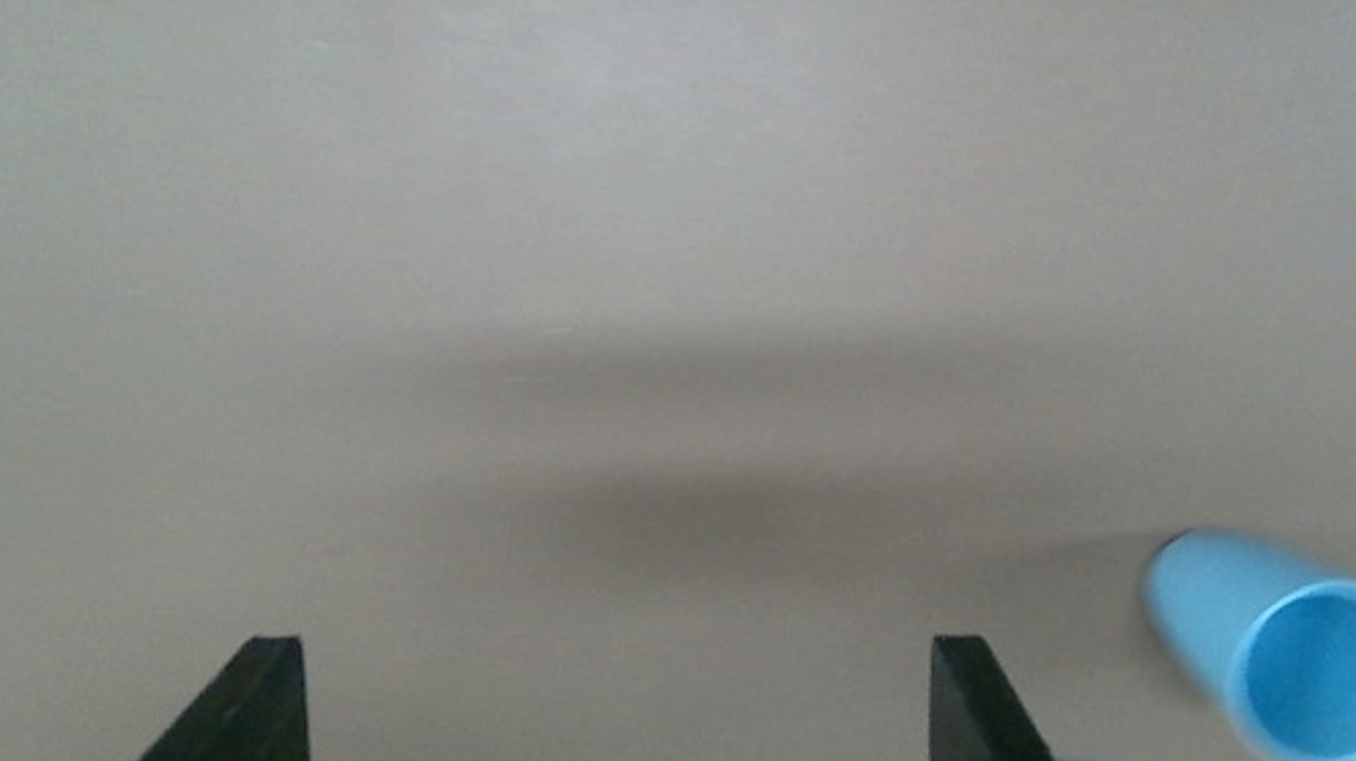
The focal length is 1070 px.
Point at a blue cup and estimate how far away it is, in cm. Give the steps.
Position in the image: (1302, 650)
Edges: (1241, 732), (1314, 561)
Size in pixels = √((1314 − 1241)² + (732 − 561)²) = 186 px
Actual size ≈ 8.1 cm
Distance from the camera = focal length × actual size / size in pixels = 1070 × 8.1 / 186 = 46.6 cm
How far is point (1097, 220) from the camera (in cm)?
52.1
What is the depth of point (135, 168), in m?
0.500
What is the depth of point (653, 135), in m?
0.509
